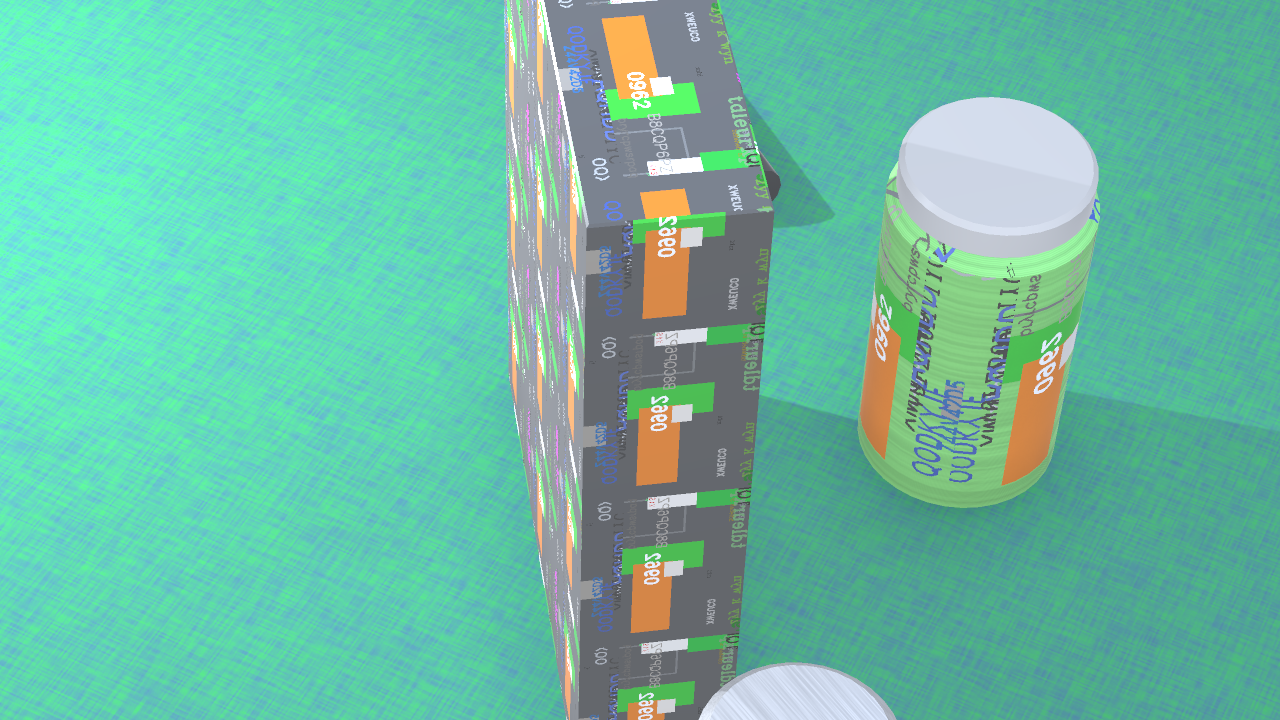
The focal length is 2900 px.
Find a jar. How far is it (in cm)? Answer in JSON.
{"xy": [977, 300], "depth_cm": 103.1}
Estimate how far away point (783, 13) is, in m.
1.317
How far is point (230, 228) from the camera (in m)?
1.215
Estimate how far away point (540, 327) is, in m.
1.000
